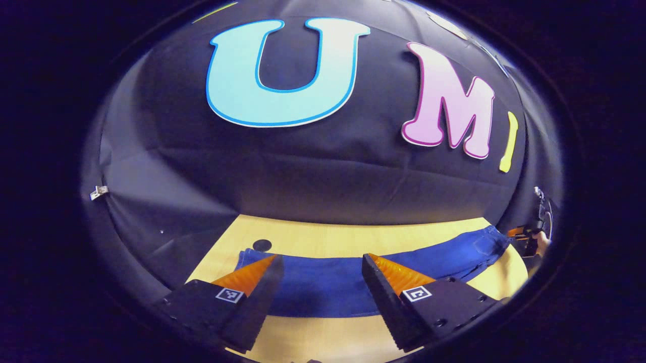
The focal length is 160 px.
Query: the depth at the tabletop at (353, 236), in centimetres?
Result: It's roughly 45.3 cm from the lens.
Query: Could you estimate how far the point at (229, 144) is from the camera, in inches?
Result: Roughly 12.3 in.
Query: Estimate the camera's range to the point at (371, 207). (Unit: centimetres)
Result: It's 43.4 cm away.
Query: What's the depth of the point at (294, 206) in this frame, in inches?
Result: About 17.6 in from the camera.
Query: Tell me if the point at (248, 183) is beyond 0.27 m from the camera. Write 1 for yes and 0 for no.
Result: 1
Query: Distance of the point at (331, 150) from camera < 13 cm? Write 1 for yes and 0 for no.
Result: 0
